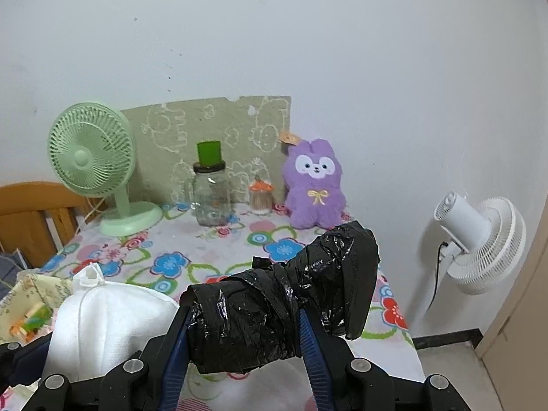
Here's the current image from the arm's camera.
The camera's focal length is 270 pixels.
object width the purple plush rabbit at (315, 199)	11.9 centimeters
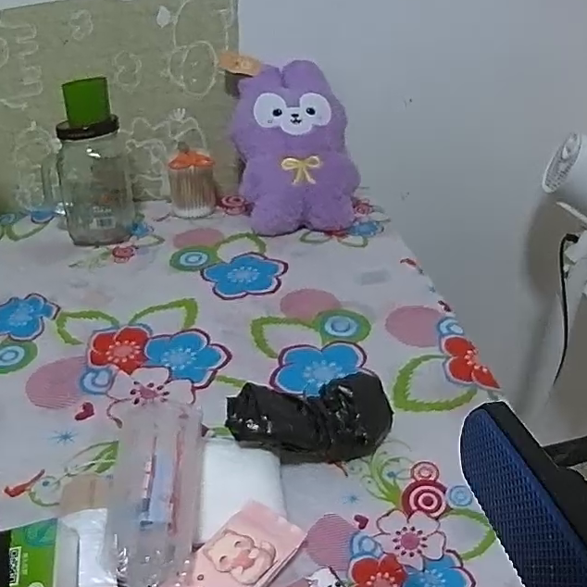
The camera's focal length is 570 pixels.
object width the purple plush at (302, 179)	11.9 centimeters
